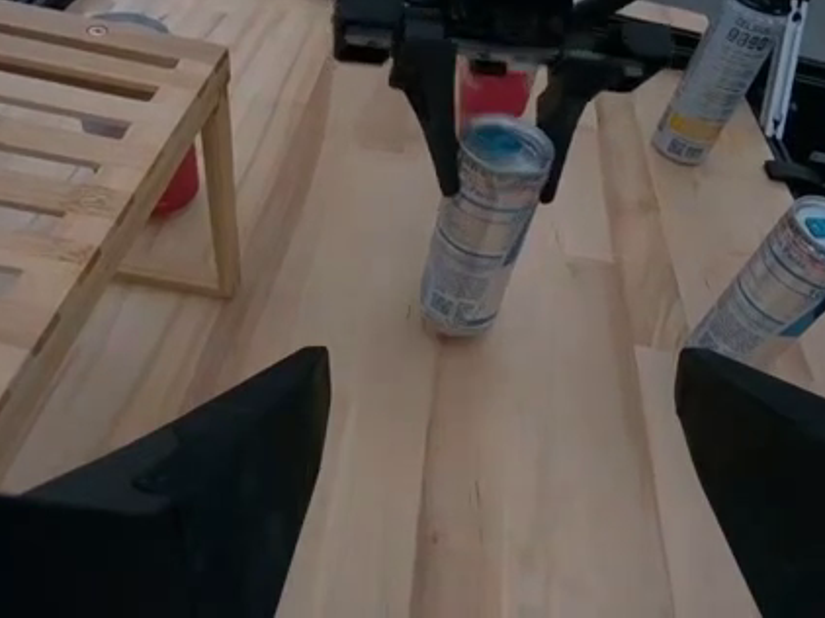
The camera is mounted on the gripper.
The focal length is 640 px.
remaining stroke from the jaw tips to the white can @ [818, 249] = 9.2 inches
hand lateral shift for the white can @ [818, 249] = 7.4 inches to the right
